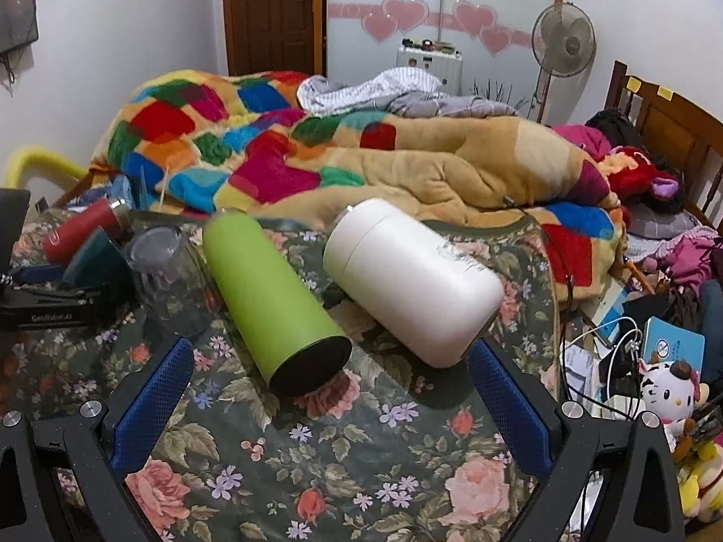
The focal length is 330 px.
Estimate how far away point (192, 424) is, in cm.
20.9
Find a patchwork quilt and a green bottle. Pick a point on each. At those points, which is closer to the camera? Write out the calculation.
Patchwork quilt: pixel (218, 142), depth ≈ 77.1 cm
Green bottle: pixel (298, 348), depth ≈ 19.2 cm
Depths: 19.2 < 77.1
Closer to the camera: green bottle
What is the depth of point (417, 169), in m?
0.592
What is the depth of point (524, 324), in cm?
31.9
